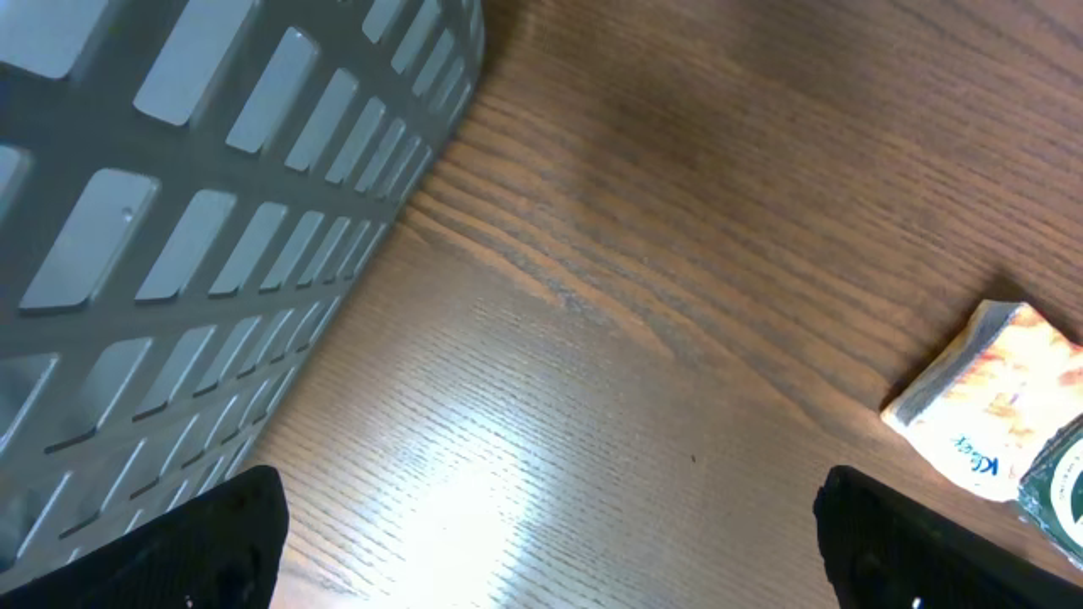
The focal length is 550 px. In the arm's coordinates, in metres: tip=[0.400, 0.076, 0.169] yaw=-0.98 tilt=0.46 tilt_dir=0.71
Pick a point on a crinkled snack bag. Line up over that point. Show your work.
Crinkled snack bag: pixel (994, 398)
Spot straight below the gripper: (564, 373)
Offset right in the image ≈ 0.185 m
Offset up in the image ≈ -0.005 m
Image right, in the arm's axes = (cos(yaw), sin(yaw)) = (cos(-0.98), sin(-0.98)) = (0.557, -0.830)
Image up, in the arm's axes = (-sin(yaw), cos(yaw)) = (0.830, 0.557)
Move = offset right * image right + offset up * image up = 0.185 * (0.557, -0.830) + (-0.005) * (0.830, 0.557) = (0.099, -0.156) m
New position = tip + move = (0.400, 0.076) + (0.099, -0.156) = (0.499, -0.080) m
Length of the move = sqrt(0.099^2 + (-0.156)^2) = 0.185 m
Already lined up (within 0.02 m)? 0.185 >= 0.02, so no
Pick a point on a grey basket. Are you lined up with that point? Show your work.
Grey basket: pixel (227, 126)
Spot straight below the gripper: (564, 373)
Offset right in the image ≈ -0.068 m
Offset up in the image ≈ 0.071 m
Image right, in the arm's axes = (cos(yaw), sin(yaw)) = (cos(-0.98), sin(-0.98)) = (0.557, -0.830)
Image up, in the arm's axes = (-sin(yaw), cos(yaw)) = (0.830, 0.557)
Move = offset right * image right + offset up * image up = -0.068 * (0.557, -0.830) + 0.071 * (0.830, 0.557) = (0.021, 0.096) m
New position = tip + move = (0.400, 0.076) + (0.021, 0.096) = (0.421, 0.172) m
Length of the move = sqrt(0.021^2 + 0.096^2) = 0.098 m
Lined up (within 0.02 m)? 0.098 >= 0.02, so no
